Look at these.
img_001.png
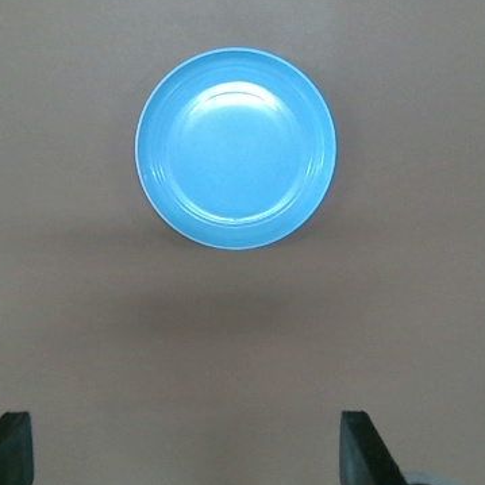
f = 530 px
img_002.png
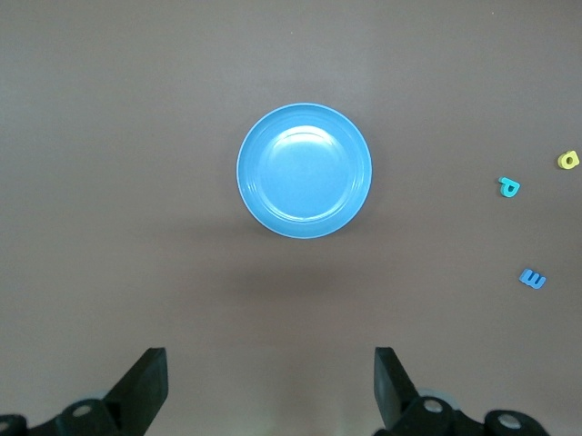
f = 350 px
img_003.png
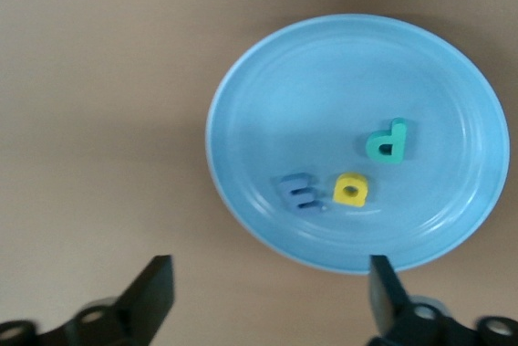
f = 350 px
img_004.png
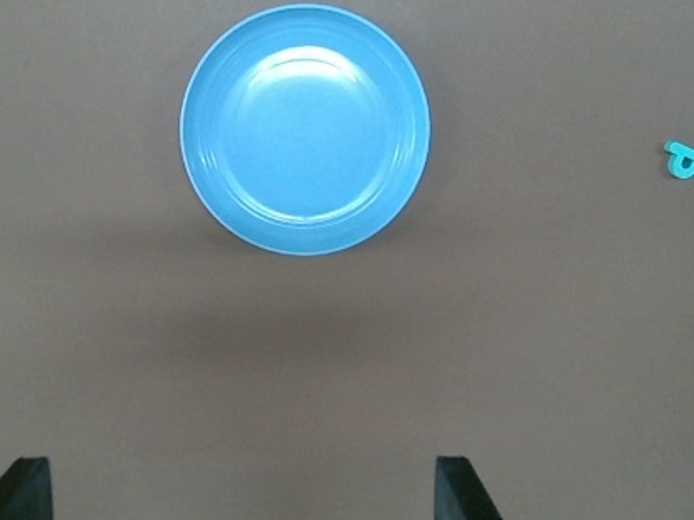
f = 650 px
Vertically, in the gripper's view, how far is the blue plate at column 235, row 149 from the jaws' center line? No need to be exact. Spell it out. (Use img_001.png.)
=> Eleven centimetres up.
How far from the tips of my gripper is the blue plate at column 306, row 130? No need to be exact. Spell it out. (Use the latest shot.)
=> Thirty-nine centimetres.
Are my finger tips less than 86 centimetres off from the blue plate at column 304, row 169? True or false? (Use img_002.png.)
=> True.
